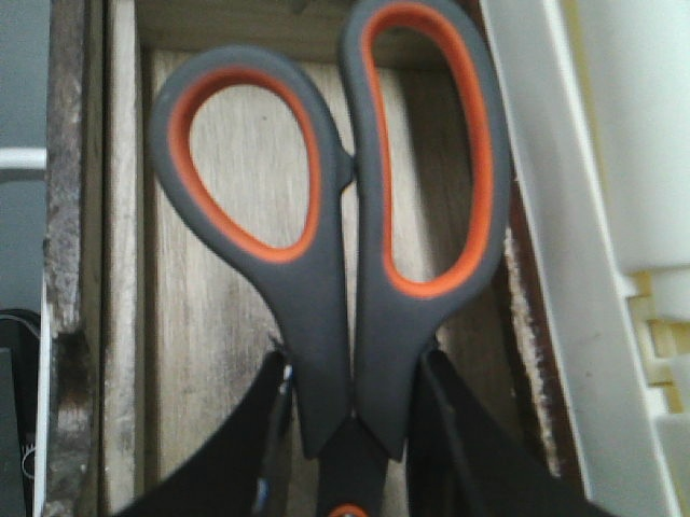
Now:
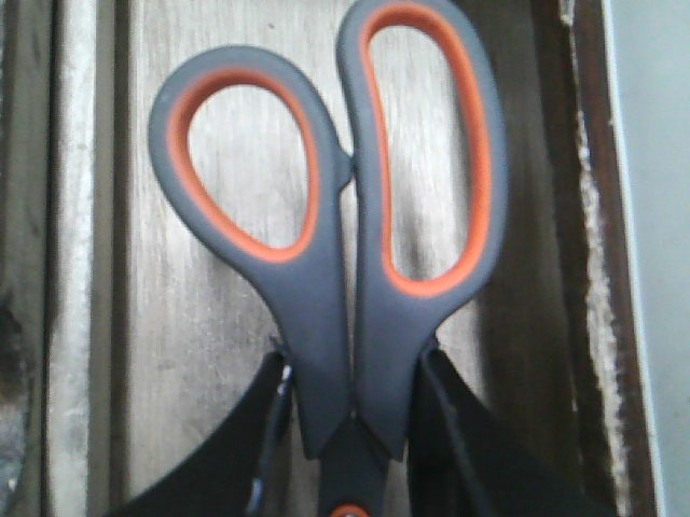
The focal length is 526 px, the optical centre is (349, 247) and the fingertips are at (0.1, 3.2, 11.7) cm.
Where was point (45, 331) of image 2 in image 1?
[101, 354]
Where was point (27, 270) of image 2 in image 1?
[92, 307]
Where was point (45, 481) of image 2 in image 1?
[102, 474]
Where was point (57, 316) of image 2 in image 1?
[110, 342]
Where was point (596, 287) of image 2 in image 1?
[516, 298]
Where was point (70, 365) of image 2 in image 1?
[120, 382]
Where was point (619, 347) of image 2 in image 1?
[537, 342]
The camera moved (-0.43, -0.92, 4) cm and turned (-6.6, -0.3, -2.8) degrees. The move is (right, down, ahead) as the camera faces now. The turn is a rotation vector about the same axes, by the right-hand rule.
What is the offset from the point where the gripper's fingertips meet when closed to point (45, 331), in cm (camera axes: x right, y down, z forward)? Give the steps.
In image 1: (101, 354)
Lens distortion: small
Corrected for the turn = (101, 354) rotated by (6.6, 0.3, 2.8) degrees = (105, 280)
Parallax in x = 105 - 45 = 60 px
Pixels from centre = 105 - 349 = -244 px
Depth = (focal length * move right - pixels from centre * move ahead) / parallax = (526 * (-0.43) - (-244) * 4) / 60 = (-226.18 - (-976)) / 60 = 749.82 / 60 = 12.5 cm
Right of the camera = (x - centre x) * depth / focal length = (45 - 349) * 12.5 / 526 = -7.2 cm
Down from the camera = (y - centre y) * depth / focal length = (331 - 247) * 12.5 / 526 = 2.0 cm
Offset = (right, down, depth) - fingertips = (-7.2, 2.0, 12.5) - (0.1, 3.2, 11.7) = (-7.3, -1.2, 0.8) cm
If I closed now, would that point be between the fingertips? no
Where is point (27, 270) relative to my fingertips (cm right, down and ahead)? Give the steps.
In image 1: (92, 307)
Lens distortion: small
Corrected for the turn = (92, 307) rotated by (6.6, 0.3, 2.8) degrees = (96, 234)
Parallax in x = 96 - 27 = 69 px
Pixels from centre = 96 - 349 = -253 px
Depth = (focal length * move right - pixels from centre * move ahead) / parallax = (526 * (-0.43) - (-253) * 4) / 69 = (-226.18 - (-1012)) / 69 = 785.82 / 69 = 11.4 cm
Right of the camera = (x - centre x) * depth / focal length = (27 - 349) * 11.4 / 526 = -7.0 cm
Down from the camera = (y - centre y) * depth / focal length = (270 - 247) * 11.4 / 526 = 0.5 cm
Offset = (right, down, depth) - fingertips = (-7.0, 0.5, 11.4) - (0.1, 3.2, 11.7) = (-7.1, -2.7, -0.3) cm
If I closed now, would that point be between the fingertips? no
